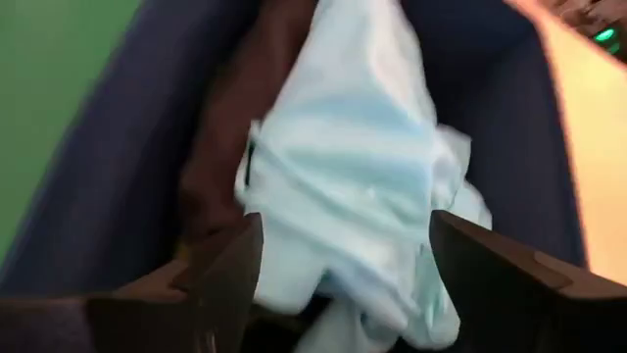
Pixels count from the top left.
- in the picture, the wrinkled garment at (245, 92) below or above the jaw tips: above
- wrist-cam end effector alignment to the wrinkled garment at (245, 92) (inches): 2.3 left, 1.3 up
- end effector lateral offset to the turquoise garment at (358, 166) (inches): 0.6 right
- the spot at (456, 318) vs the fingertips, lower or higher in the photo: lower
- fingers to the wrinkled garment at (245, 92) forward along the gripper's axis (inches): 5.0
